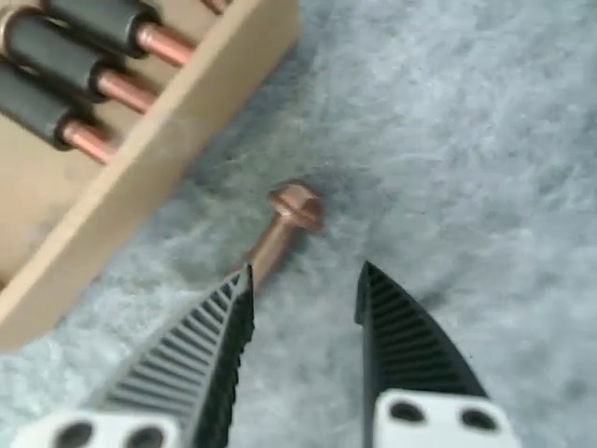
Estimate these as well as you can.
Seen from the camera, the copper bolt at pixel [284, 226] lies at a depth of 136 mm.
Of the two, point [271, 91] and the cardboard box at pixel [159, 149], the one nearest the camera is the cardboard box at pixel [159, 149].
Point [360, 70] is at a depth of 138 mm.
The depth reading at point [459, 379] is 80 mm.
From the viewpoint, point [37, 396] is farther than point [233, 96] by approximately 36 mm.
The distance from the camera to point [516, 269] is 132 mm.
